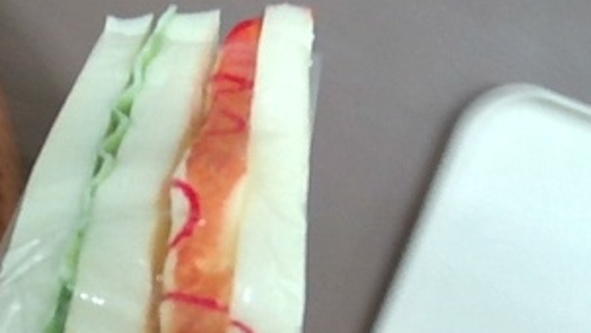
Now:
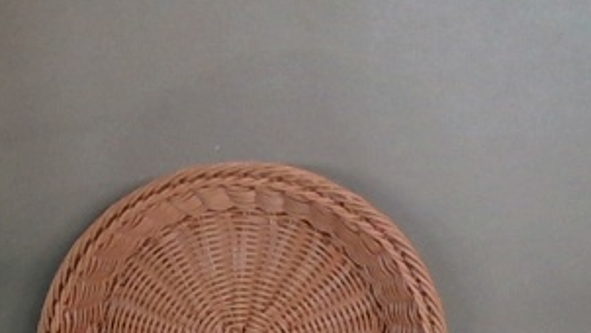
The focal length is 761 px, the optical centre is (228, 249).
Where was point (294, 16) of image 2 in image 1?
out of view
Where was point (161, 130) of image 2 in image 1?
out of view
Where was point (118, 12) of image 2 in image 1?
out of view
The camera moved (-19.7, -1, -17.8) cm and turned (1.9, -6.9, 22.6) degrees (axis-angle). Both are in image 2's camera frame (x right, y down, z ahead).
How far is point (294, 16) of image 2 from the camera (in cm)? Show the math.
In image 1: out of view, so can't triangulate
Depth ≈ 54.5 cm
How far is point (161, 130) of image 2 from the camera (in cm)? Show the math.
In image 1: out of view, so can't triangulate
Depth ≈ 56.1 cm
